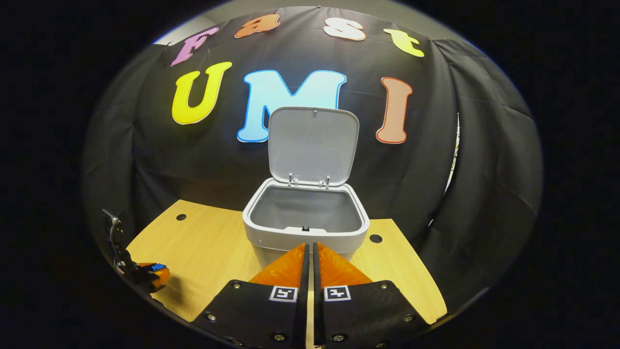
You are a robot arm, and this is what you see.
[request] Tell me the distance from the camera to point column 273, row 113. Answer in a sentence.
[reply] The distance from the camera to point column 273, row 113 is 11.2 inches.
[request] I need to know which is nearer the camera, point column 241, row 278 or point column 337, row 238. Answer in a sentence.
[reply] Of point column 241, row 278 and point column 337, row 238, nearest the camera position is point column 337, row 238.
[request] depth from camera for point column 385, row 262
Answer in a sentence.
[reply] In camera coordinates, point column 385, row 262 has a depth of 16.0 inches.
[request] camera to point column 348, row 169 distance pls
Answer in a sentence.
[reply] The picture puts point column 348, row 169 at a depth of 13.6 inches.
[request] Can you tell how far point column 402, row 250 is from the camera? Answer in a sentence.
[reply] The distance between the lens and point column 402, row 250 is 17.8 inches.
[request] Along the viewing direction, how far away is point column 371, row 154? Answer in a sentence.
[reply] Seen from the camera, point column 371, row 154 lies at a depth of 21.1 inches.
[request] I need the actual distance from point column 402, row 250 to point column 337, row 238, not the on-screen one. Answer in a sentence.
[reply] The straight-line distance between point column 402, row 250 and point column 337, row 238 is 18.0 inches.
